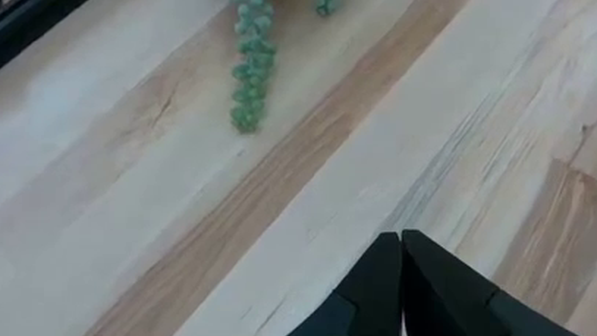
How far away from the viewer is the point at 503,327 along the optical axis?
60mm

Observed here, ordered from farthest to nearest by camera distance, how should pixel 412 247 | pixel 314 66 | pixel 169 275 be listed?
pixel 314 66 > pixel 169 275 > pixel 412 247

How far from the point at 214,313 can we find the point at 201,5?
0.205 metres

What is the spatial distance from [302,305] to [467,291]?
0.150 metres

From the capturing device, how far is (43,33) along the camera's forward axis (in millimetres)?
345

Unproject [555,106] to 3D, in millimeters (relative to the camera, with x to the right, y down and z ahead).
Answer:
(132, -32, 231)

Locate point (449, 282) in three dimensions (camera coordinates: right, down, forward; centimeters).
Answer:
(2.5, 1.9, 7.5)

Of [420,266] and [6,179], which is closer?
[420,266]

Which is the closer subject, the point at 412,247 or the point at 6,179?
the point at 412,247

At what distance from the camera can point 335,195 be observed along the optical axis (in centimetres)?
23.5

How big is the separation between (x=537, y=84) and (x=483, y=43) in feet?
0.132

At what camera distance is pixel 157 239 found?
0.809 feet

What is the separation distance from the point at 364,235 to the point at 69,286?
14.6cm

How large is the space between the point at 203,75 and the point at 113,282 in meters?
0.127

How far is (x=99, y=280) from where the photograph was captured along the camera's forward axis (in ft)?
0.798

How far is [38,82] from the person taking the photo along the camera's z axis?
322 millimetres

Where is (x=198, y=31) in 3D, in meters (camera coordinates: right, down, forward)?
(-0.063, -0.088, 0.314)

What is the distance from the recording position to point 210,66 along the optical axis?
0.297m

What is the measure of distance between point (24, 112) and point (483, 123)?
0.273 metres

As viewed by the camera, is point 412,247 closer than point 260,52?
Yes

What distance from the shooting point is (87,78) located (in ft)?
1.032

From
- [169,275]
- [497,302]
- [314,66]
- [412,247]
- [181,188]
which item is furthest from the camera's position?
[314,66]

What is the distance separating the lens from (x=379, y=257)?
8.9cm
